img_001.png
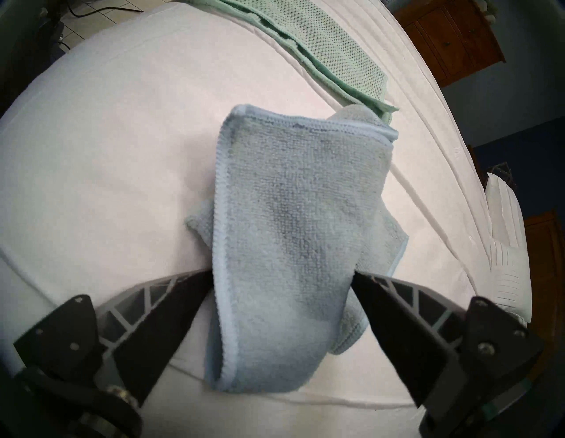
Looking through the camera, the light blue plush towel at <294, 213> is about 9 centimetres away.
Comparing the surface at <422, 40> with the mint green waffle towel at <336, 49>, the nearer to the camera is the mint green waffle towel at <336, 49>.
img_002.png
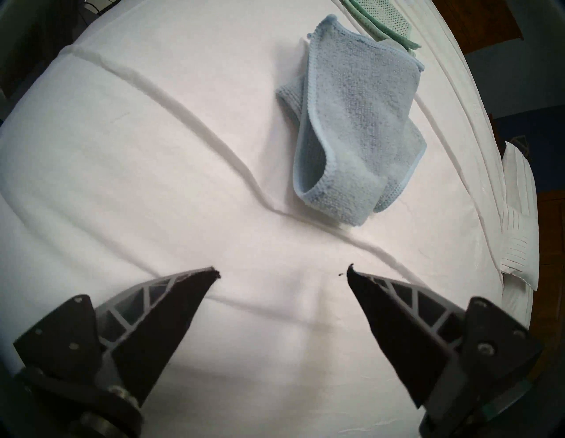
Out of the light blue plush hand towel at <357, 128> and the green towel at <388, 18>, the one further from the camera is the green towel.
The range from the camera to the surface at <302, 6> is 15 centimetres.
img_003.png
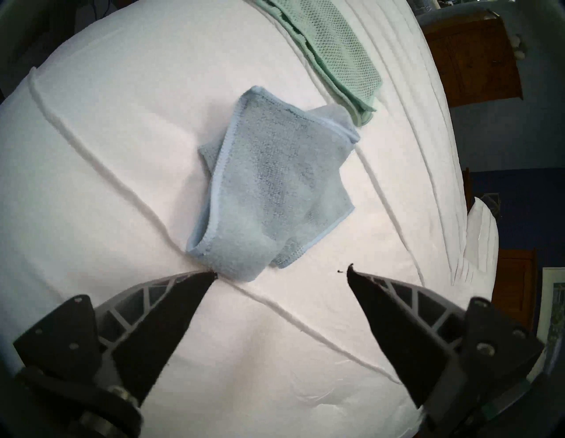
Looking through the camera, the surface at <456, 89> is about 131 centimetres away.
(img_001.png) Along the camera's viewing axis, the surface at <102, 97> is 9 centimetres out.
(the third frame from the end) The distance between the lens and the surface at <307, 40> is 19 centimetres.
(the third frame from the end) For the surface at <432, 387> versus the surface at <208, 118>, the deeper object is the surface at <208, 118>.
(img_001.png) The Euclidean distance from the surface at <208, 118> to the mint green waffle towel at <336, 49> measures 19 centimetres.
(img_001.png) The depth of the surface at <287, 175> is 9 centimetres.
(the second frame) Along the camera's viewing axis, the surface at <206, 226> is 10 centimetres out.
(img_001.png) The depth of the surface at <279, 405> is 9 centimetres.
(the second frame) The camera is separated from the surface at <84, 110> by 8 centimetres.
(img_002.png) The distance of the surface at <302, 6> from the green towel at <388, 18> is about 19 centimetres.
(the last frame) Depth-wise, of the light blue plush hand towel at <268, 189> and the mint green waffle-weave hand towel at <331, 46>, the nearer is the light blue plush hand towel.
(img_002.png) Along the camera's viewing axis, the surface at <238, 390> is 10 centimetres out.
